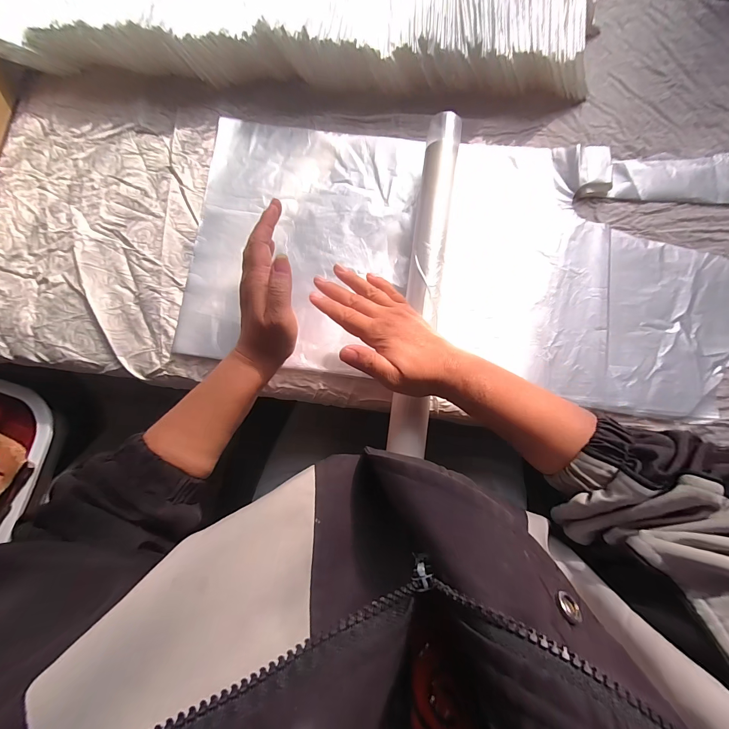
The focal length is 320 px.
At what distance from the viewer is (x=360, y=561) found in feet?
0.61

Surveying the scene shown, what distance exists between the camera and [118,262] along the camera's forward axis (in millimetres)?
390

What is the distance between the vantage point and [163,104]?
1.371ft

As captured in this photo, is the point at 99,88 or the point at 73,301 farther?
the point at 99,88

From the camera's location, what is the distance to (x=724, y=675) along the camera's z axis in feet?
0.49

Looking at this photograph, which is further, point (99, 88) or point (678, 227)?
point (99, 88)

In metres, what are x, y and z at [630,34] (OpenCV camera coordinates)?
(0.357, -0.442, 0.429)

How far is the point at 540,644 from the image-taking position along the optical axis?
10.8cm

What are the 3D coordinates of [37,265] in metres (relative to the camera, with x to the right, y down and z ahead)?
(-0.400, -0.122, 0.392)

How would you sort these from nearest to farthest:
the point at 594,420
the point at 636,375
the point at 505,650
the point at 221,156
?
1. the point at 505,650
2. the point at 594,420
3. the point at 636,375
4. the point at 221,156

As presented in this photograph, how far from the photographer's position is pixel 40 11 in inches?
15.11

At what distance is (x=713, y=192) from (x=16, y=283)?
0.85 metres

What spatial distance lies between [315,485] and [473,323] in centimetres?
25.9

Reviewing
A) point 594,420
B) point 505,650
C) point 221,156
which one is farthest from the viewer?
point 221,156

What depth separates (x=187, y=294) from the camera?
382 millimetres

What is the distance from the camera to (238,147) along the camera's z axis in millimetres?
406

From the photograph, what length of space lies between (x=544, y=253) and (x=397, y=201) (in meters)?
0.19

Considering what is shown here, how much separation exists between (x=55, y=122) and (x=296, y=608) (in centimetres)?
62.9

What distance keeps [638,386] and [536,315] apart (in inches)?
5.11

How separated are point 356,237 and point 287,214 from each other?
0.09m

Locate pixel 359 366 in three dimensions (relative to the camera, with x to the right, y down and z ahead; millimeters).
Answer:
(-4, 1, 262)

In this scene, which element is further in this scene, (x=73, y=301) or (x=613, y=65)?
(x=613, y=65)

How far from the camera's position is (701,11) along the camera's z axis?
43.0 cm
